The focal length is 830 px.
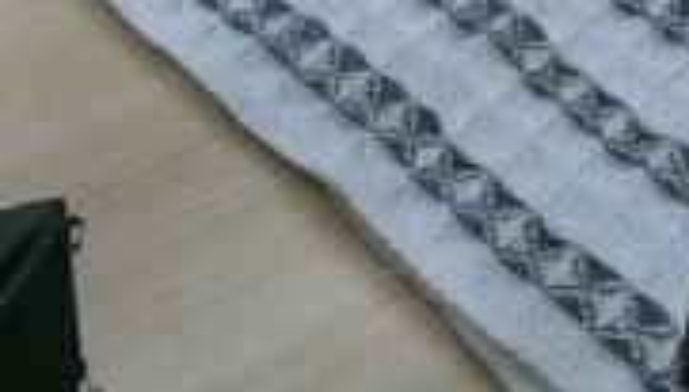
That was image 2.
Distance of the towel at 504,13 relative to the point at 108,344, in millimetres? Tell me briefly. Just about 107 mm.
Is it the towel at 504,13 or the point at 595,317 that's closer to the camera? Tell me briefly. The closer one is the point at 595,317.
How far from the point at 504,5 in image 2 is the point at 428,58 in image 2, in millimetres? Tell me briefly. Close to 24 mm.
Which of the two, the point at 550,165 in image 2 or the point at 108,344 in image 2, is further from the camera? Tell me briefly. The point at 550,165 in image 2, it's more distant.
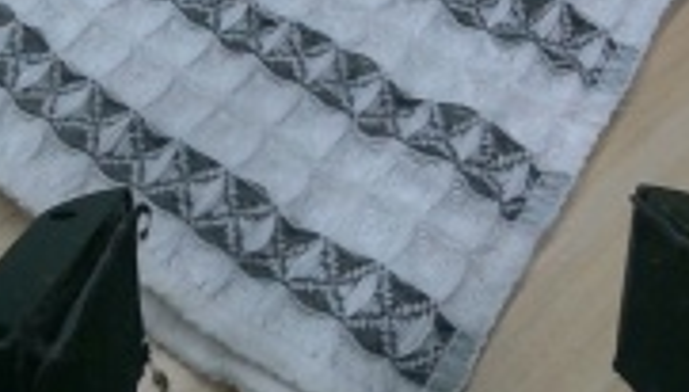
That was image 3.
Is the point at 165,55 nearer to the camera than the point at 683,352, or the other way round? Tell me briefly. Going with the point at 683,352.
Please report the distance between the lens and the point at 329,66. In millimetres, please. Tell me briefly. It's about 157 mm away.
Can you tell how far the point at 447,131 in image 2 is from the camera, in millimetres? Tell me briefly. 160 mm.
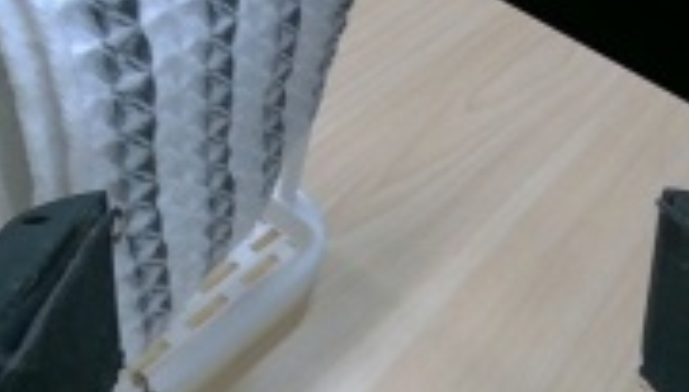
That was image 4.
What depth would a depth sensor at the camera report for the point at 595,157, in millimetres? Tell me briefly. About 469 mm.
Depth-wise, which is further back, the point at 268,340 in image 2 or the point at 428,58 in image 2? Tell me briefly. The point at 428,58 in image 2, I'd say.
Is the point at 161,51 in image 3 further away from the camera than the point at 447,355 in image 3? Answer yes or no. yes
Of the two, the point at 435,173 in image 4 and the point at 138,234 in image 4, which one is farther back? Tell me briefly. The point at 435,173 in image 4 lies farther out.
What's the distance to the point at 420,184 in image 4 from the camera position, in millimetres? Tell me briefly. Depth: 420 mm.
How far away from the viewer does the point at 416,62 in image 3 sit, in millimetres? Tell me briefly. About 159 mm from the camera.
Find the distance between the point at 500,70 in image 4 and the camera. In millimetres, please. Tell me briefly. 512 mm.
